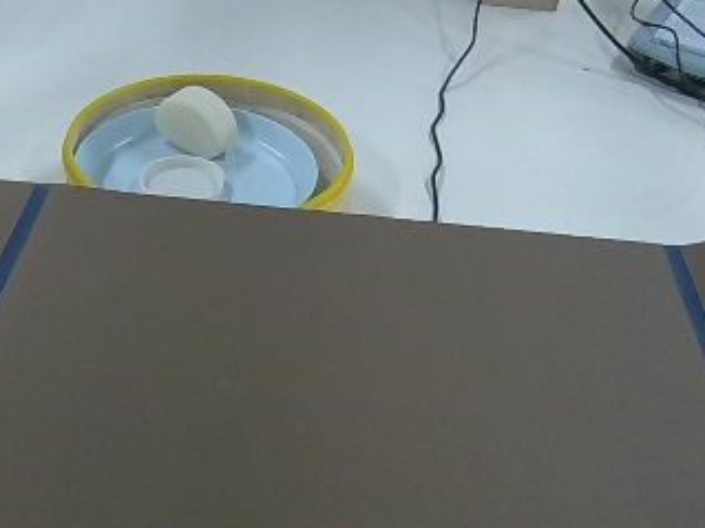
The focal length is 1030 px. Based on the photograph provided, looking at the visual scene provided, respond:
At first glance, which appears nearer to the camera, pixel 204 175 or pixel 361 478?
pixel 361 478

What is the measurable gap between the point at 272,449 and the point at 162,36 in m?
0.67

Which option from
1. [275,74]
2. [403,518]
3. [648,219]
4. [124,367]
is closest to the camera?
[403,518]

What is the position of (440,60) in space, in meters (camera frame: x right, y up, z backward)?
(0.092, 0.212, -1.076)

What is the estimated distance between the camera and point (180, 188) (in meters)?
0.79

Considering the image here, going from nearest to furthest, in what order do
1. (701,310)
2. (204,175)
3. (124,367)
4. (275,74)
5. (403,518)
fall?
(403,518), (124,367), (701,310), (204,175), (275,74)

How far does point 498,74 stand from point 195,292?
0.58 m

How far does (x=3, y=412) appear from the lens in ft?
1.61

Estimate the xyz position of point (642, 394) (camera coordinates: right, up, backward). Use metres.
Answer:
(0.153, -0.069, -0.545)

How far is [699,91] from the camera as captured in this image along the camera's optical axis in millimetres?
1062

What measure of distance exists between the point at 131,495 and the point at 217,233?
0.20 meters

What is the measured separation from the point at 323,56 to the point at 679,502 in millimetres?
681

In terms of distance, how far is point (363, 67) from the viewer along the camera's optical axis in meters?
1.05

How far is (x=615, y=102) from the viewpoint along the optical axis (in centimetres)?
103.9

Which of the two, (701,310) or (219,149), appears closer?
(701,310)

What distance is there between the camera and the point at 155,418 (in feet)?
1.63

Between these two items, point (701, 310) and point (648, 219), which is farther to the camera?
point (648, 219)

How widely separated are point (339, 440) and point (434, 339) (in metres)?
0.10

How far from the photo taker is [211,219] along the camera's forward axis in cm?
63.0

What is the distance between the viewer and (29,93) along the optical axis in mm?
942

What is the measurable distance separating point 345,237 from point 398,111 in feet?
1.25

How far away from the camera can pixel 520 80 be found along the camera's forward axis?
3.471 feet

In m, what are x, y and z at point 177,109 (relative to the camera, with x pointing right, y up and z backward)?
(-0.137, 0.122, -0.804)
